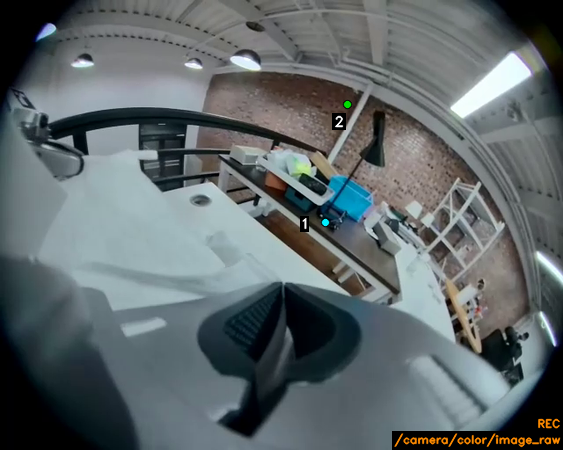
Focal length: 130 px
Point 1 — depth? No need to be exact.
0.6m.

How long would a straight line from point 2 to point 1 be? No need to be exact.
2.7m.

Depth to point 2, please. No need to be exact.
1.9m.

